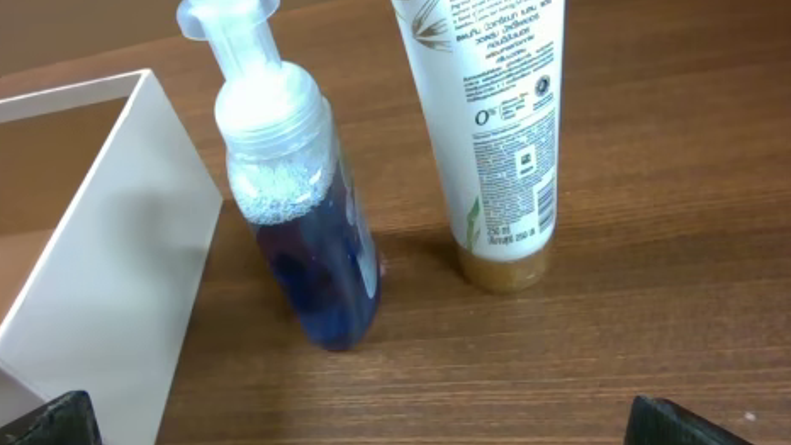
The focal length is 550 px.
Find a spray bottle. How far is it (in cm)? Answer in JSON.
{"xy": [289, 177], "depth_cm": 20.7}
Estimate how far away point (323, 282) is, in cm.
23.8
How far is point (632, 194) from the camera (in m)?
0.304
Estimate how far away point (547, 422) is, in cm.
22.8
